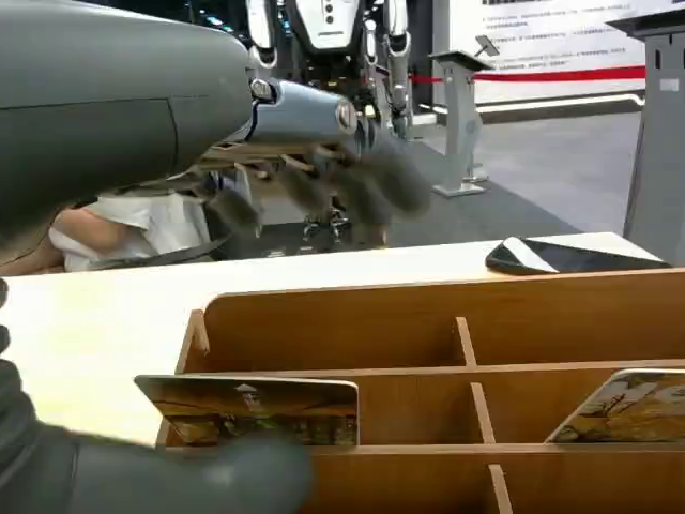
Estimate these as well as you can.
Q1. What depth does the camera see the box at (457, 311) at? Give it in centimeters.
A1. 17.9 centimeters

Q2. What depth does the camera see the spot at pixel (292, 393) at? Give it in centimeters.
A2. 11.4 centimeters

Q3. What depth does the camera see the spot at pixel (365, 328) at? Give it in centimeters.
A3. 18.2 centimeters

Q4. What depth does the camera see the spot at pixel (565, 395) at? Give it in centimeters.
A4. 15.7 centimeters

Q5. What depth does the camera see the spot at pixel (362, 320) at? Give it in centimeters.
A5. 18.1 centimeters

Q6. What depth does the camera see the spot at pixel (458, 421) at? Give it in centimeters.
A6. 16.1 centimeters

